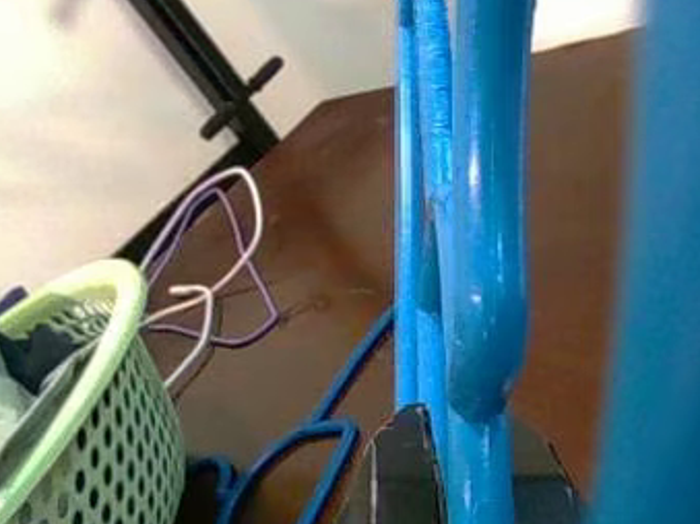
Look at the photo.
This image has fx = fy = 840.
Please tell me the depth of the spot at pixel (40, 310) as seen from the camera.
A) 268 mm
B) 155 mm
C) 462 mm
C
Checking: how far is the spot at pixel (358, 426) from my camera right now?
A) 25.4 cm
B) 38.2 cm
B
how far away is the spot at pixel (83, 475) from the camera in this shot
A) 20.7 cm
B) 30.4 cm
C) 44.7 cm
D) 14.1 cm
B
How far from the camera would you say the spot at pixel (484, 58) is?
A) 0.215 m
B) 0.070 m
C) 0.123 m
B
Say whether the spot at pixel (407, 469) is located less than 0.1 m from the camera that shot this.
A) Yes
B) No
A
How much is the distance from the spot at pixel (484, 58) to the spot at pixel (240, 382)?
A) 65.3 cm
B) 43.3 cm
B
